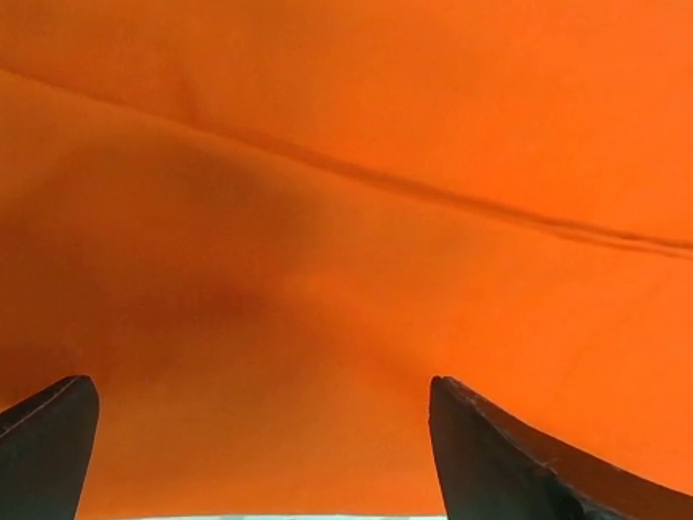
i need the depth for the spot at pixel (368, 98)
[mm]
About 173 millimetres.

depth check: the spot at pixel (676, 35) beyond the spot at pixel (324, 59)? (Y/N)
Y.

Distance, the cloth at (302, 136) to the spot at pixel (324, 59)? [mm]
About 20 millimetres.

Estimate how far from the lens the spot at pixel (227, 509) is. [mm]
About 199 millimetres.

